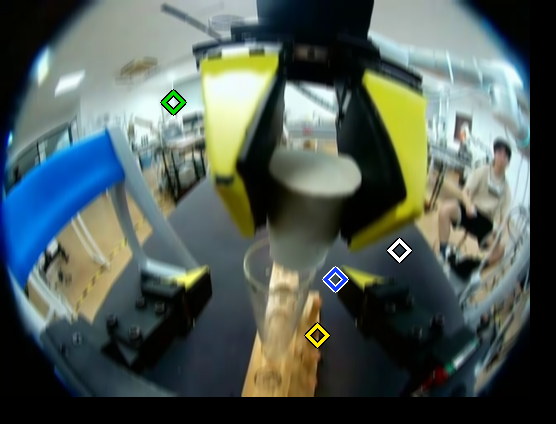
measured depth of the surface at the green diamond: 461 cm
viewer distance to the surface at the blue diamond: 26 cm
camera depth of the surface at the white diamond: 30 cm
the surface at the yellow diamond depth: 14 cm
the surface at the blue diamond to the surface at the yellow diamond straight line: 13 cm
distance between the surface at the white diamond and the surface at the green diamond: 682 cm
